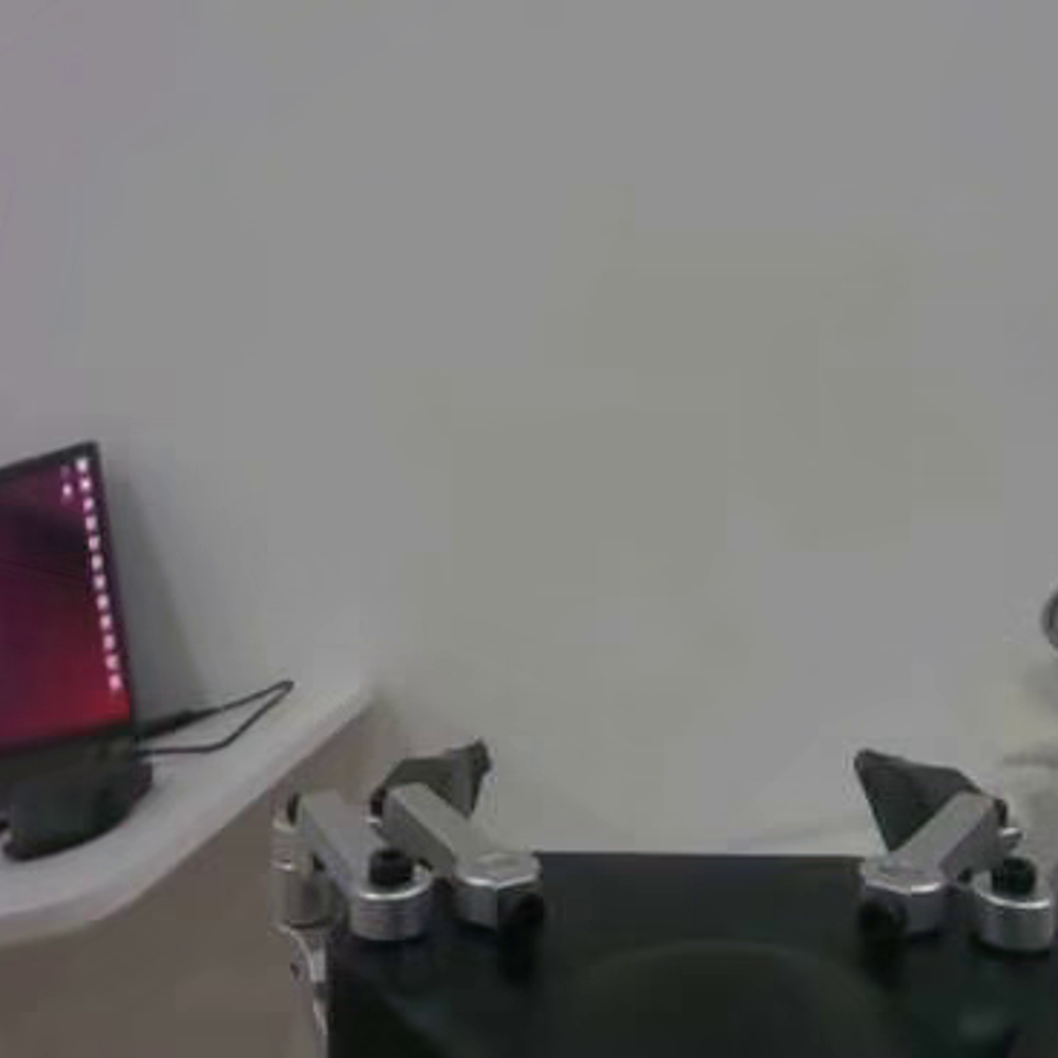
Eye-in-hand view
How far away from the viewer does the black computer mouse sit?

Maybe 54.0 centimeters.

